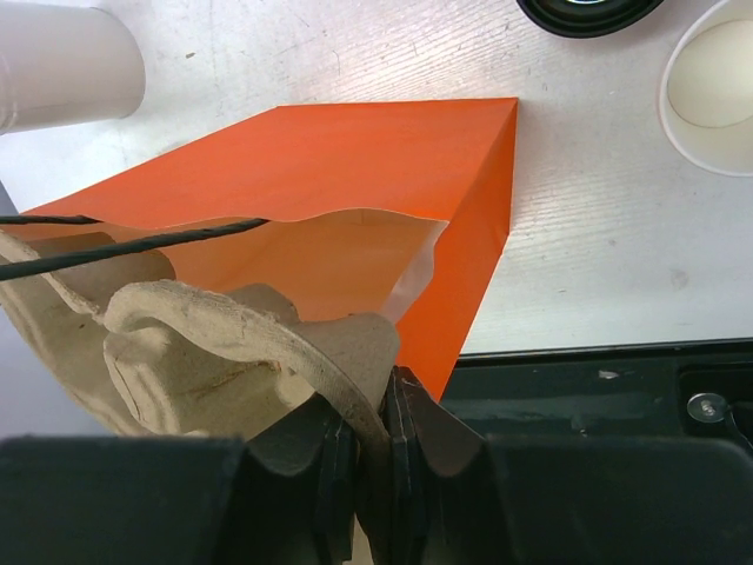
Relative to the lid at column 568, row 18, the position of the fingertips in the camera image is lower.
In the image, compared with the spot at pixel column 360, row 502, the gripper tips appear higher.
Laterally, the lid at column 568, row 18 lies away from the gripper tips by 10.3 cm right.
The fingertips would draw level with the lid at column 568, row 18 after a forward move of 17.4 cm.
